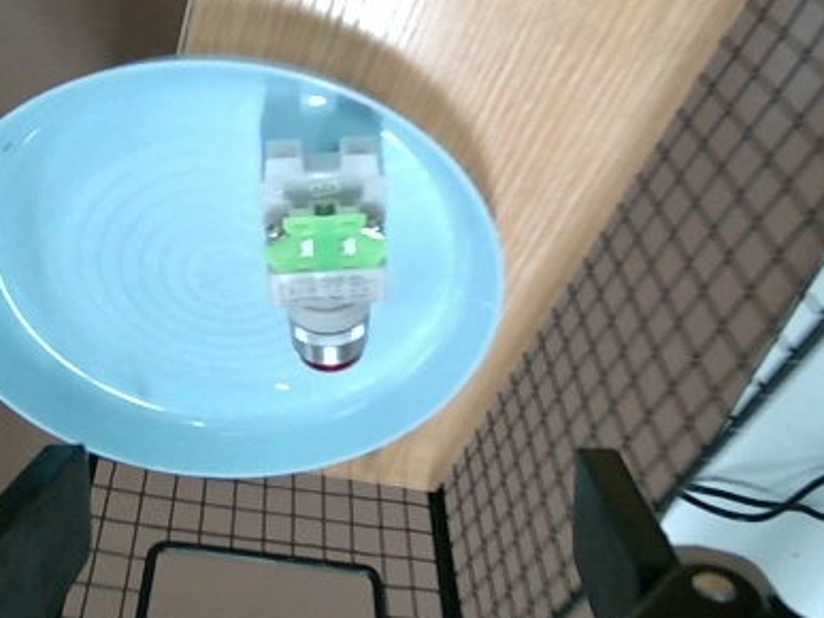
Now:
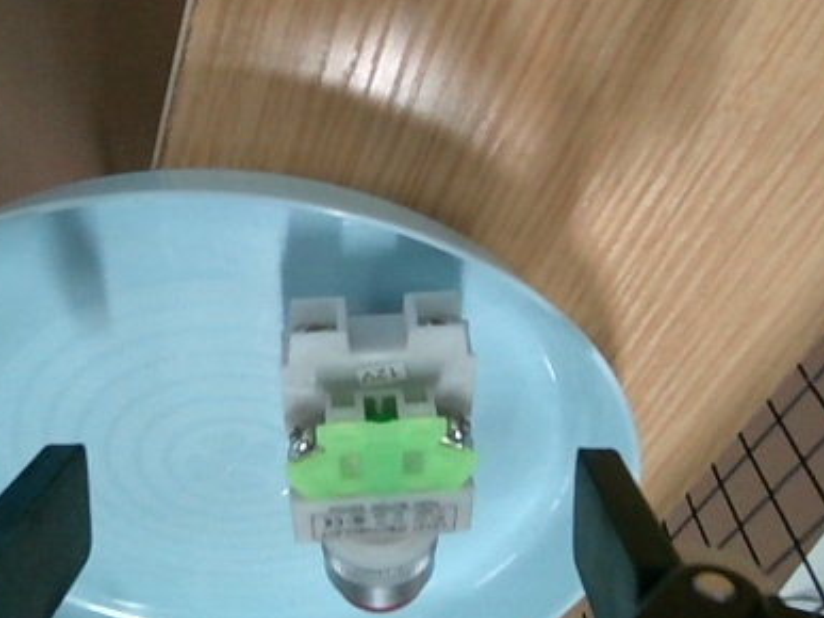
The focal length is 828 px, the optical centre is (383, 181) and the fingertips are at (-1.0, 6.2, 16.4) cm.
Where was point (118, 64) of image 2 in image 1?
[132, 6]
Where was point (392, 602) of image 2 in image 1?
[339, 360]
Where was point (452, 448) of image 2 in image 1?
[371, 236]
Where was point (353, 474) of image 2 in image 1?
[307, 254]
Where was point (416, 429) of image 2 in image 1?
[347, 221]
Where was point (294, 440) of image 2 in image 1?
[269, 231]
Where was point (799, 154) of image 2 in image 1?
[597, 49]
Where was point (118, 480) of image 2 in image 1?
[148, 290]
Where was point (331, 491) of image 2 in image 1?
[293, 266]
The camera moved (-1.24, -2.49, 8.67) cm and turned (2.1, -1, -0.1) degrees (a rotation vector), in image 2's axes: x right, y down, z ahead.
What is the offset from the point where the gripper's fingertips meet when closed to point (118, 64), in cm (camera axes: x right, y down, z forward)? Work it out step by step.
In image 1: (132, 6)
Lens distortion: small
Corrected for the turn = (132, 6) rotated by (-2.1, 1, 0.1) degrees = (150, 38)
Shift in x = 150 - 118 = 32 px
Pixels from centre = 150 - 383 = -233 px
Depth = (focal length * move right - pixels from centre * move ahead) / shift = (828 * (-1.24) - (-233) * 8.67) / 32 = (-1026.72 - (-2020.11)) / 32 = 993.39 / 32 = 31.0 cm
Right of the camera = (x - centre x) * depth / focal length = (118 - 383) * 31.0 / 828 = -9.9 cm
Down from the camera = (y - centre y) * depth / focal length = (64 - 181) * 31.0 / 828 = -4.4 cm
Offset = (right, down, depth) - fingertips = (-9.9, -4.4, 31.0) - (-1.0, 6.2, 16.4) = (-8.9, -10.6, 14.6) cm
If I closed now, would that point be between the fingertips? no
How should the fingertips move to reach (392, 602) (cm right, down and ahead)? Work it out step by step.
In image 1: (339, 360)
Lens distortion: small
Corrected for the turn = (339, 360) rotated by (-2.1, 1, 0.1) degrees = (353, 392)
Shift in y = 392 - 602 = -210 px
Pixels from centre = 392 - 181 = 211 px
Depth = (focal length * move down - pixels from centre * move ahead) / shift = (828 * (-2.49) - 211 * 8.67) / (-210) = (-2061.72 - 1829.37) / (-210) = -3891.09 / (-210) = 18.5 cm
Right of the camera = (x - centre x) * depth / focal length = (392 - 383) * 18.5 / 828 = 0.2 cm
Down from the camera = (y - centre y) * depth / focal length = (602 - 181) * 18.5 / 828 = 9.4 cm
Offset = (right, down, depth) - fingertips = (0.2, 9.4, 18.5) - (-1.0, 6.2, 16.4) = (1.2, 3.2, 2.1) cm
If I closed now, would that point be between the fingertips? no
